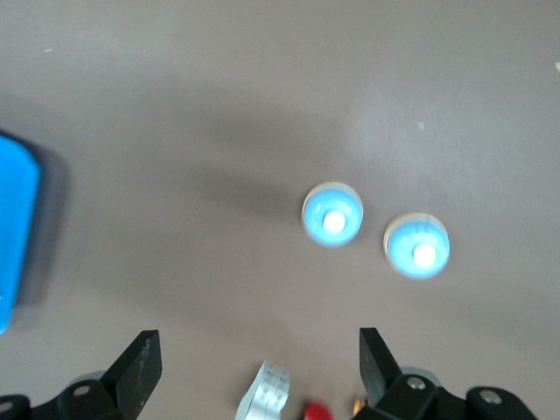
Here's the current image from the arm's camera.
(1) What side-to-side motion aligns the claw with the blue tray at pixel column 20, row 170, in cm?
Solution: 30.1 left
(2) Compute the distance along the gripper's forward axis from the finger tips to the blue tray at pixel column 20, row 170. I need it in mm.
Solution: 253
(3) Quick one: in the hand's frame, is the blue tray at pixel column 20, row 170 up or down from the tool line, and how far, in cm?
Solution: 8.1 up
